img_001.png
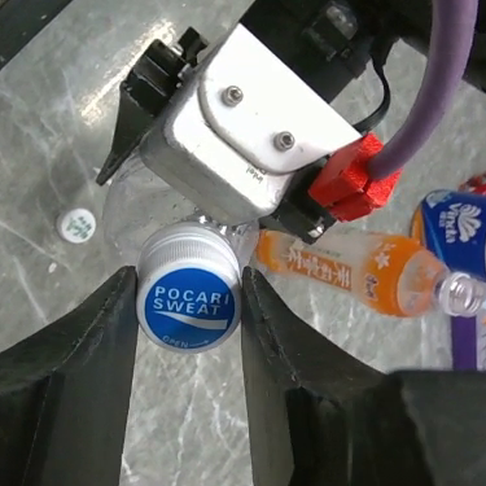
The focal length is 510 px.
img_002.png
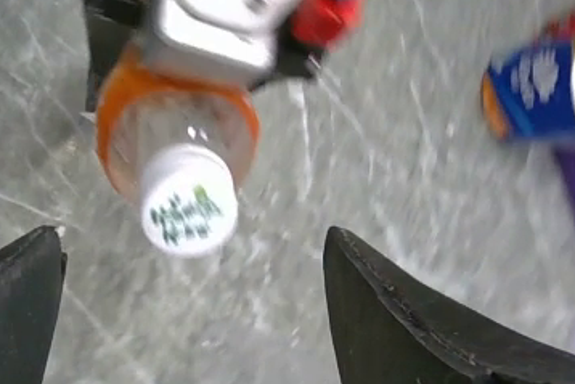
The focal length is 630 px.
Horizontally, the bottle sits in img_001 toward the right.
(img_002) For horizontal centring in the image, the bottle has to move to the right.
